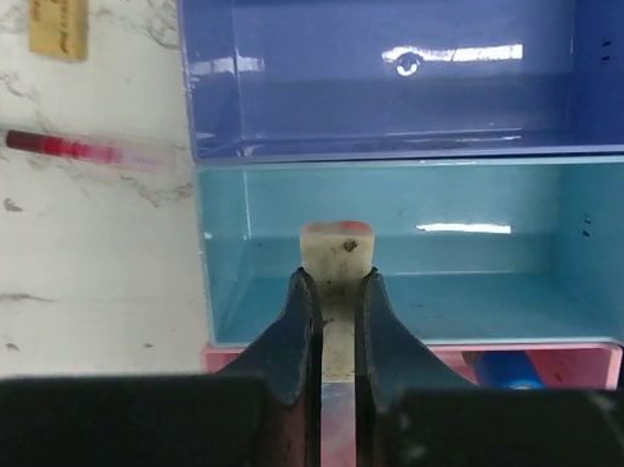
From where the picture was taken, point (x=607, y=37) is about 193 mm away.
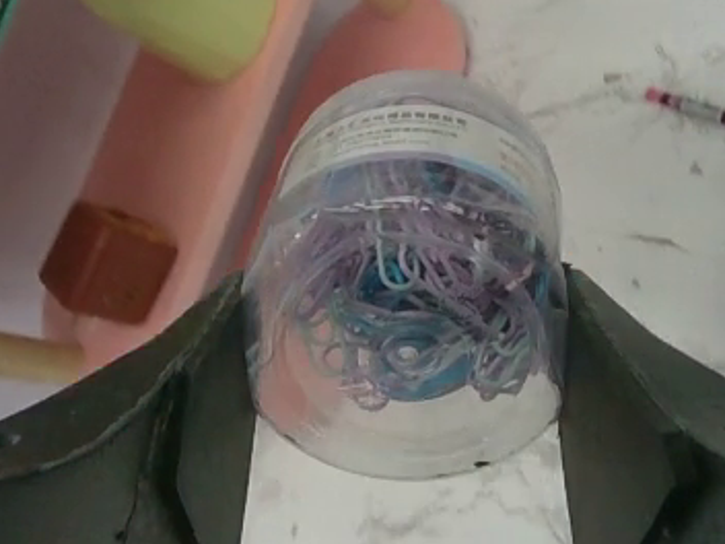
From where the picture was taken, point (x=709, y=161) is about 504 mm away.
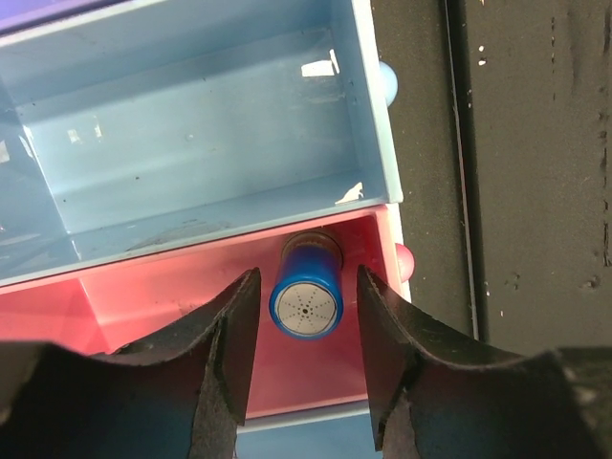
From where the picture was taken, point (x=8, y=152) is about 170 mm away.
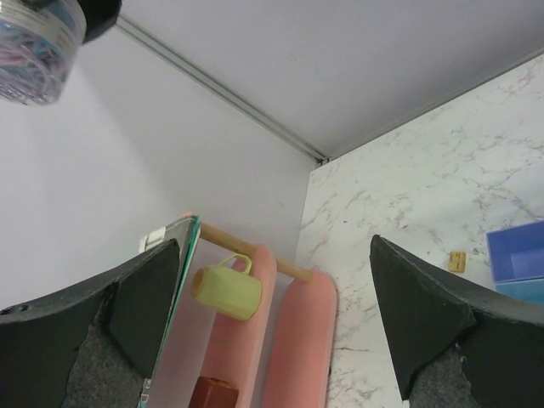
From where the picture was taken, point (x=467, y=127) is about 649 mm away.
